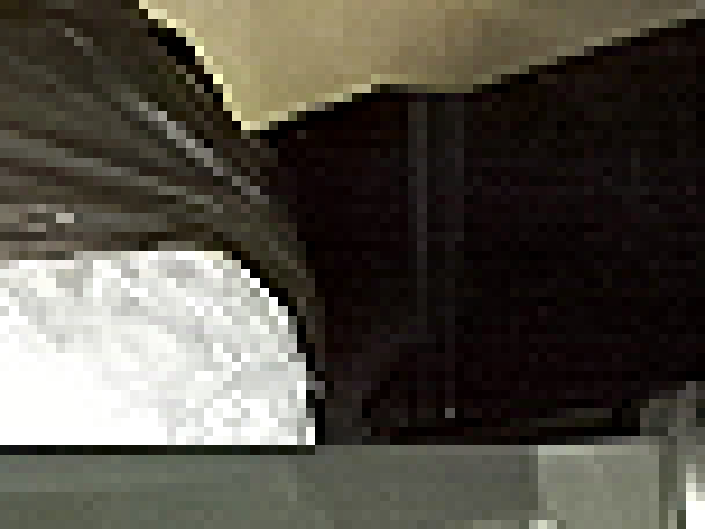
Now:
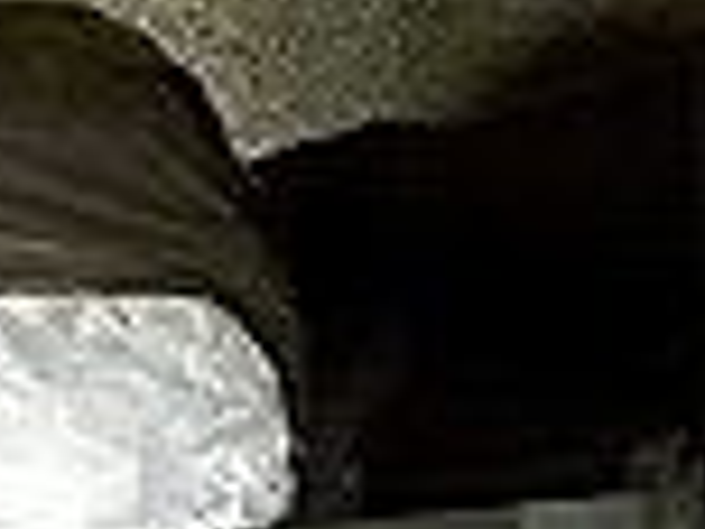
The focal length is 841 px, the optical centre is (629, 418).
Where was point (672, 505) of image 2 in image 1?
[687, 456]
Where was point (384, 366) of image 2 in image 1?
[397, 327]
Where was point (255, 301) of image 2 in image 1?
[264, 255]
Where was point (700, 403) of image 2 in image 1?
out of view
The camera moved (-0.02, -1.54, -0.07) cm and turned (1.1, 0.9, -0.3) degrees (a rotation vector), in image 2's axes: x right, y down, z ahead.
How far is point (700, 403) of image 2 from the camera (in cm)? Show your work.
Same point in image 1: out of view, so can't triangulate
Depth by eye ≈ 45.3 cm
